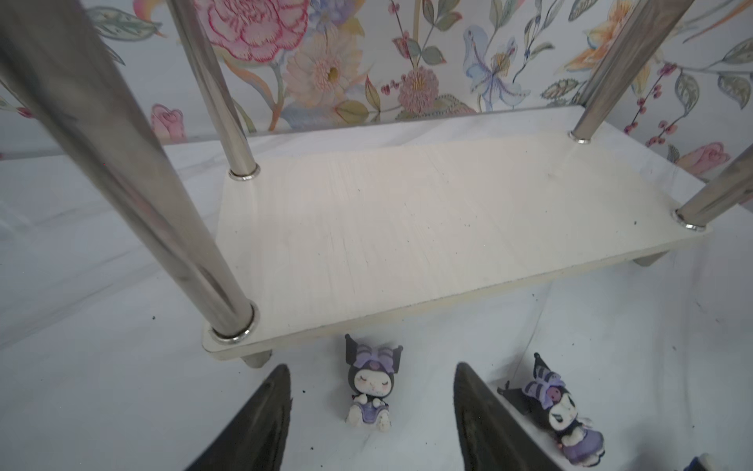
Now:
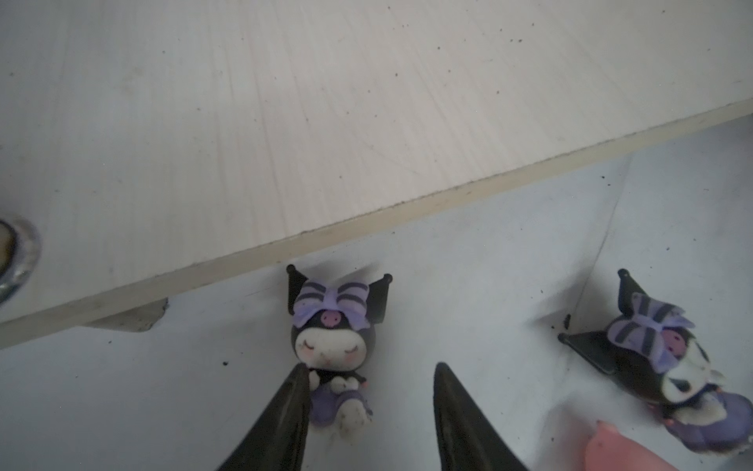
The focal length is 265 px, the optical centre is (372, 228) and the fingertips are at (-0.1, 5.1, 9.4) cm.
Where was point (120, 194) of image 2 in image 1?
[288, 293]
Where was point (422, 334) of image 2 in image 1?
[420, 383]
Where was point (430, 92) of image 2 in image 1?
[423, 251]
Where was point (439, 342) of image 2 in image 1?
[430, 388]
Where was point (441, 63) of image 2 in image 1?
[429, 236]
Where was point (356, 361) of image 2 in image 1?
[386, 390]
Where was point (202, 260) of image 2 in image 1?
[324, 324]
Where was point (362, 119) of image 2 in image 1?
[392, 263]
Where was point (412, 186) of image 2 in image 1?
[414, 297]
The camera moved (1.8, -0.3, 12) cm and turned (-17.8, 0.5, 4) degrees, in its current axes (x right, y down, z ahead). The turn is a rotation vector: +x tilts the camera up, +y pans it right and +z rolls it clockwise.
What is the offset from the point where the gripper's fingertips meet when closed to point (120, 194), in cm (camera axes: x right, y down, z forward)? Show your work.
In image 1: (288, 293)
Lens distortion: small
With the camera's turn undone = (288, 293) rotated by (17.8, -0.5, -4) degrees = (290, 215)
Disparity in x = 290 - 120 = 170 px
Pixels from centre = 290 - 372 = -82 px
Depth = (focal length × move right - pixels from centre × move ahead) / disparity = (265 × 1.8 - (-82) × 12) / 170 = (477 - (-984)) / 170 = 1461 / 170 = 8.6 cm
Right of the camera = (x - centre x) × depth / focal length = (120 - 372) × 8.6 / 265 = -8.2 cm
Down from the camera = (y - centre y) × depth / focal length = (194 - 228) × 8.6 / 265 = -1.1 cm
From the fingertips = (right, down, depth) - fingertips = (-8.2, -1.1, 8.6) - (-0.1, 5.1, 9.4) = (-8.1, -6.2, -0.8) cm
Is that point where the fingertips would close? no
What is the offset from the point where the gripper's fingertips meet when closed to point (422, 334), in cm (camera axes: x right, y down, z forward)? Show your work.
In image 1: (420, 383)
Lens distortion: small, but non-square pixels can throw off triangulation
Depth by eye ≈ 13.6 cm
Right of the camera ≈ 2.5 cm
Down from the camera ≈ 5.1 cm
From the fingertips = (right, down, depth) - fingertips = (2.5, 5.1, 13.6) - (-0.1, 5.1, 9.4) = (2.6, 0.0, 4.2) cm
Is that point where the fingertips would close? no
